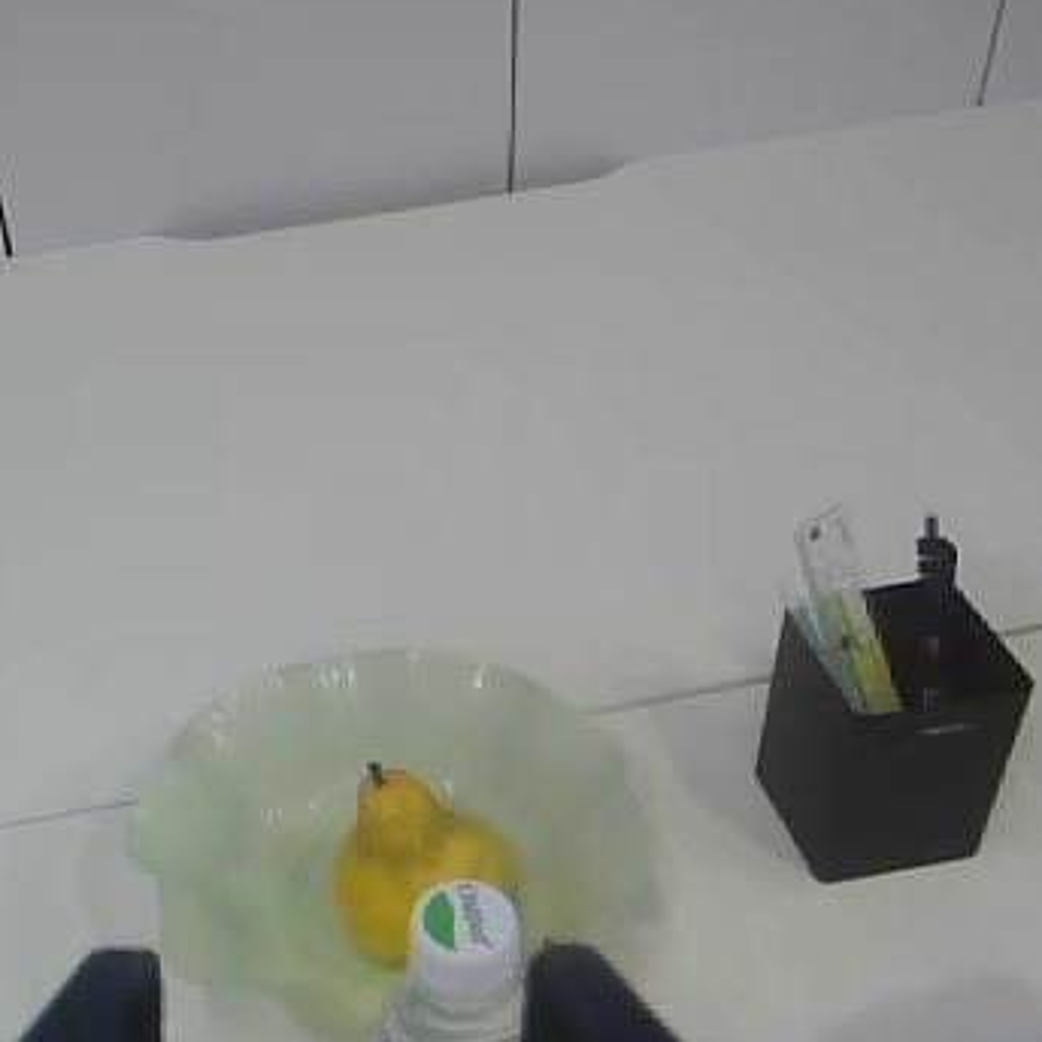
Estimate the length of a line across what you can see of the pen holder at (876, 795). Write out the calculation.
True size ≈ 12.5 cm
Edges: (863, 873), (921, 588)
Size in the image = √((921 - 863)² + (873 - 588)²) = 291 px
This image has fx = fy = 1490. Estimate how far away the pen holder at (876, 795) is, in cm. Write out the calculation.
Depth = focal length · true size / size in the image = 1490 · 12.5 / 291 = 64.0 cm
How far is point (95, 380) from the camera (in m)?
1.014
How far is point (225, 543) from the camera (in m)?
0.866
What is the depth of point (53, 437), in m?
0.964
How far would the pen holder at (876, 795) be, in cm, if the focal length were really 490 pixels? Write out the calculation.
Depth = focal length · true size / size in the image = 490 · 12.5 / 291 = 21.0 cm
